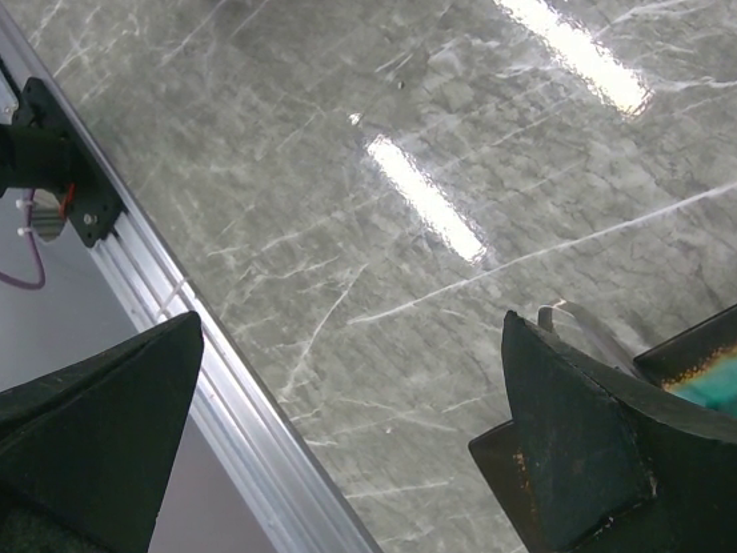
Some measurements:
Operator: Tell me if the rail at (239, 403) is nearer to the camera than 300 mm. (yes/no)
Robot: No
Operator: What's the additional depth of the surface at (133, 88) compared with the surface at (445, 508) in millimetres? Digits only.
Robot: 116
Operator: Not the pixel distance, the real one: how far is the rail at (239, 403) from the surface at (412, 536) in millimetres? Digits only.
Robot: 182
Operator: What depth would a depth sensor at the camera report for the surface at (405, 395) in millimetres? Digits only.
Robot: 378
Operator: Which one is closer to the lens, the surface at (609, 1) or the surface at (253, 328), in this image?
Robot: surface at (609, 1)
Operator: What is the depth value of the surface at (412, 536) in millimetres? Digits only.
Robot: 390
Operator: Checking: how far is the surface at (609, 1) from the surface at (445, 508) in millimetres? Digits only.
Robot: 337
